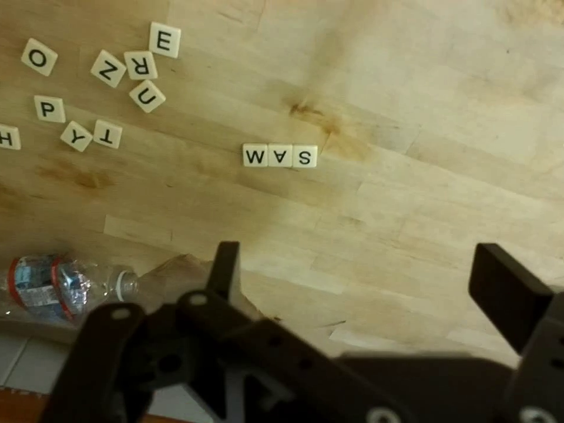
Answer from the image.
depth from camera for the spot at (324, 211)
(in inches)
14.4
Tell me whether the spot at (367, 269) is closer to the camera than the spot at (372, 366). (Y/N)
N
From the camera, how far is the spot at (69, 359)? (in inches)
3.6
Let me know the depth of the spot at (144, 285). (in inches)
16.6
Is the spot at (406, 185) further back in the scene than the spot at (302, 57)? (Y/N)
Y
